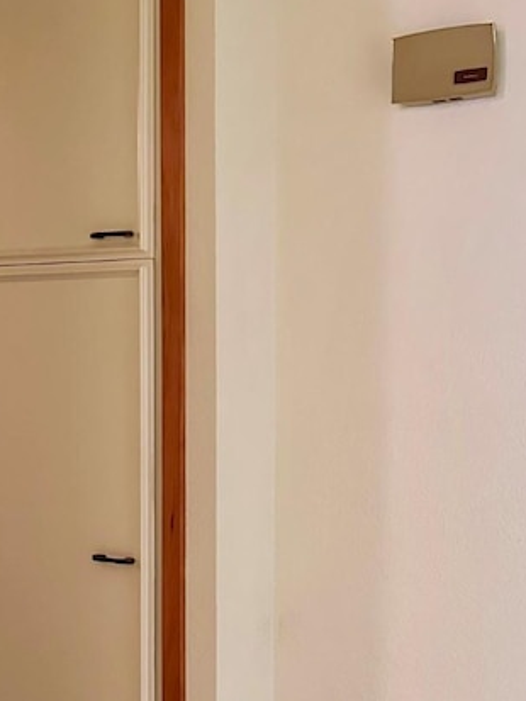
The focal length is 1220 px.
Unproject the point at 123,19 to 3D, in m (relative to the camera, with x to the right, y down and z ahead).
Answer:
(-0.28, -0.64, 2.46)

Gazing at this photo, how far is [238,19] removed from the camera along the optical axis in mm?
2449

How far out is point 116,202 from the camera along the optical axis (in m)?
2.47

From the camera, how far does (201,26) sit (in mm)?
2388

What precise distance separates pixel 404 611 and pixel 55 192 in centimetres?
111

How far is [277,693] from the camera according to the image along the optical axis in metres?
2.50

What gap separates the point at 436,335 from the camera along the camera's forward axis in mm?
2369

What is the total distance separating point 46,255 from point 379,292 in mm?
689

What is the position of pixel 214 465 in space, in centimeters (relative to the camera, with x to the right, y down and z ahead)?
(-9, 22, 235)

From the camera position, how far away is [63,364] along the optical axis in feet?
8.29

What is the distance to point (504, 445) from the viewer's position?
2.29 metres

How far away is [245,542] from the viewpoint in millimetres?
2426

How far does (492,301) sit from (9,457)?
1064 mm

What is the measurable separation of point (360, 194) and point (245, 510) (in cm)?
66

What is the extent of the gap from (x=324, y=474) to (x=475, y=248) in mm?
534

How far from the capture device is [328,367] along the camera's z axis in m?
2.47

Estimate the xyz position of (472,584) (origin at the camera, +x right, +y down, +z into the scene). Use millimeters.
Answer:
(401, 447, 2311)

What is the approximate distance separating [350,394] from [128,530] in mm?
525
